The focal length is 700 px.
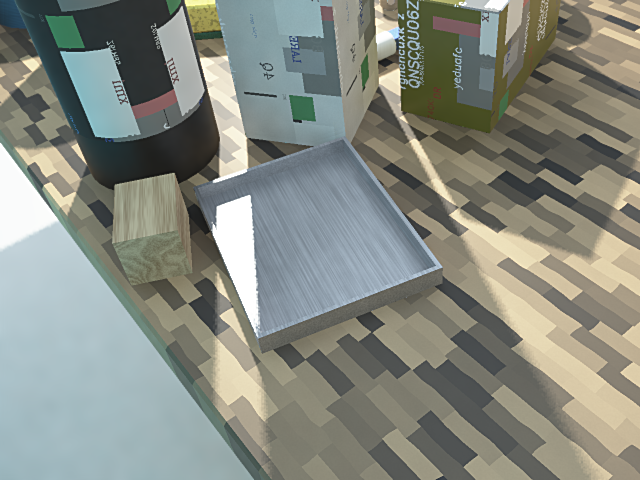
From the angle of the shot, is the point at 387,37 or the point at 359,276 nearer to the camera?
the point at 359,276

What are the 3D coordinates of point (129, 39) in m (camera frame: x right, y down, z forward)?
(-0.100, -0.105, 0.368)

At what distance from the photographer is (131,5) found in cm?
35.9

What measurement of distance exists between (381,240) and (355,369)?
0.269ft

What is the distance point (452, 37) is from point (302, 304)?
18.1 centimetres

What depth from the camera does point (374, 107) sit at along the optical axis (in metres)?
0.474

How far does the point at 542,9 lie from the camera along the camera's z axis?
1.491 ft

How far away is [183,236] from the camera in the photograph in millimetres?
378

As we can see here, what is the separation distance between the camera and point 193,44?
0.413 m

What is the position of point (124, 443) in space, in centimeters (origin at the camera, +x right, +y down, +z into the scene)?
(-30.7, 32.0, 110.5)

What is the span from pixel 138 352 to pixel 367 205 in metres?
0.920

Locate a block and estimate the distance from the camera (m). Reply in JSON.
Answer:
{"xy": [151, 229], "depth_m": 0.363}

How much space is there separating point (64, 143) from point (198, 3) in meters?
0.156

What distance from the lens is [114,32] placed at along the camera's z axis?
14.29 inches

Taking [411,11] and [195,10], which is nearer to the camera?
[411,11]

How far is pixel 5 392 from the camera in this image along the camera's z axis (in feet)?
3.933

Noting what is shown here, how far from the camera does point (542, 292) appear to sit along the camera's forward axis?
349 millimetres

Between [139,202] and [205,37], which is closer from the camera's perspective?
[139,202]
